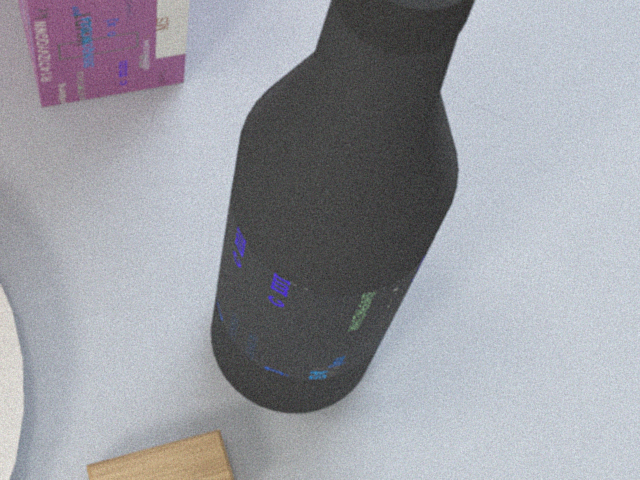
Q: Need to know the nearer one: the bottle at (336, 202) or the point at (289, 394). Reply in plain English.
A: It's the bottle at (336, 202).
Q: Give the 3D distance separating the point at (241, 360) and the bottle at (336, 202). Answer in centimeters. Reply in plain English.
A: I get 12.6 cm.
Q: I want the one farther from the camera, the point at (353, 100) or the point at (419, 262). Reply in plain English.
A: The point at (419, 262) is further away.
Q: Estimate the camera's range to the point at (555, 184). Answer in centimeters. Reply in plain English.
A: It's about 51.1 cm away.
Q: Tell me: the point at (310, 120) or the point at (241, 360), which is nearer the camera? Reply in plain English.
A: The point at (310, 120) is the nearer one.
